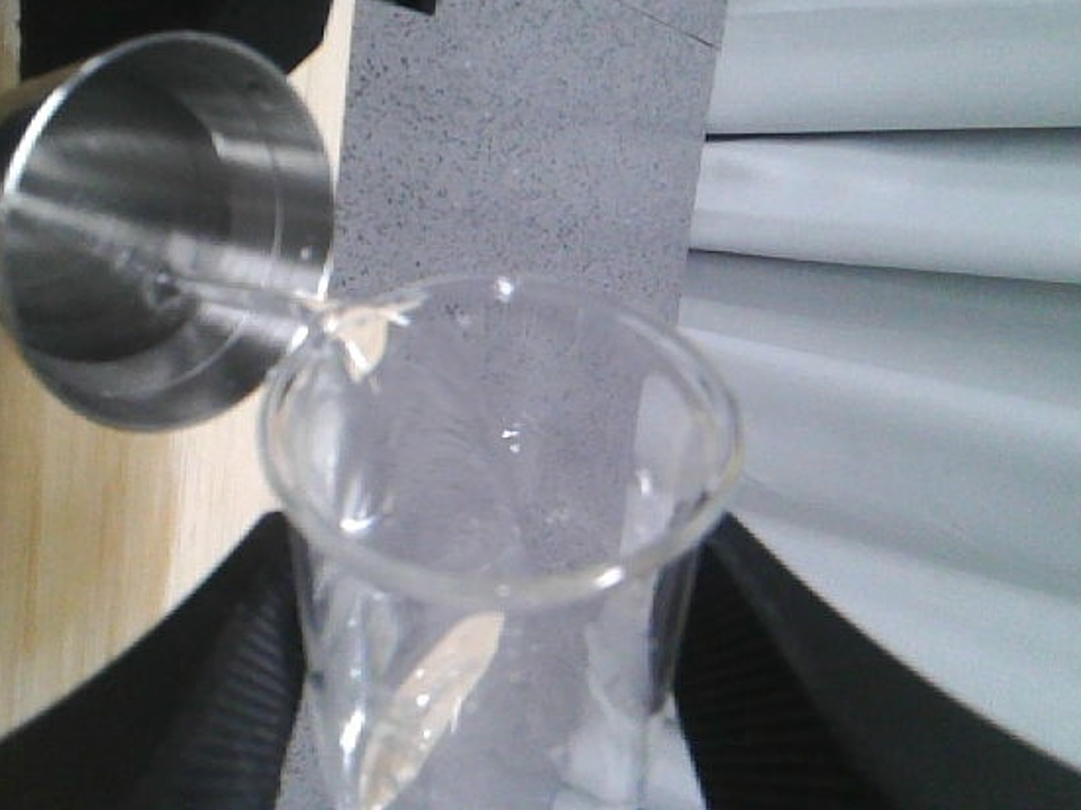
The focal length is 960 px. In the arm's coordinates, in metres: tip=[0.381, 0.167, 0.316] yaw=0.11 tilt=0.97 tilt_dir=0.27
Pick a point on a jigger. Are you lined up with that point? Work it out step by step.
Jigger: at (148, 181)
Going straight down, the gripper lands at: (507, 579)
Error right in the picture ≈ -0.006 m
Error up in the picture ≈ 0.047 m
Picture right, in the arm's axes = (cos(yaw), sin(yaw)) = (cos(0.11), sin(0.11)) = (0.994, 0.110)
Picture up, in the arm's axes = (-sin(yaw), cos(yaw)) = (-0.110, 0.994)
Move = error right × picture right + error up × picture up = -0.006 × (0.994, 0.110) + 0.047 × (-0.110, 0.994) = (-0.011, 0.046) m
Goal = tip + move = (0.381, 0.167) + (-0.011, 0.046) = (0.370, 0.213) m
Distance to move = √((-0.011)² + 0.046²) = 0.047 m
Lined up (within 0.02 m)? 0.047 ≥ 0.02, so no
